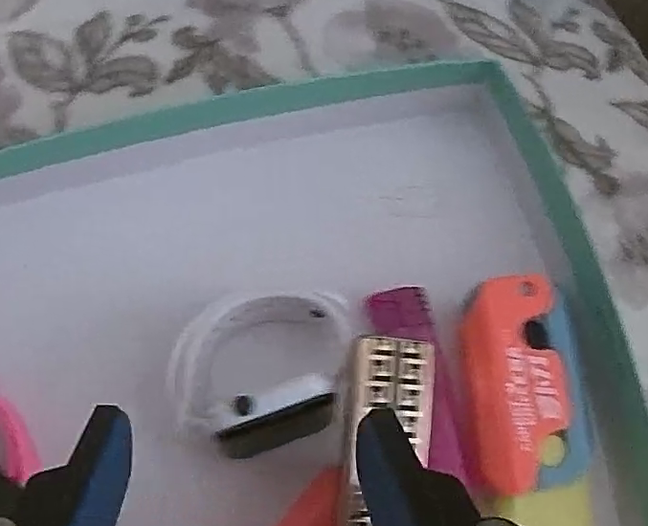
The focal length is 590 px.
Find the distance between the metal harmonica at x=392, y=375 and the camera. 15.9cm
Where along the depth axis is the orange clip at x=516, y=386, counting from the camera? 17.4cm
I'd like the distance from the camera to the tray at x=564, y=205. 19.8cm
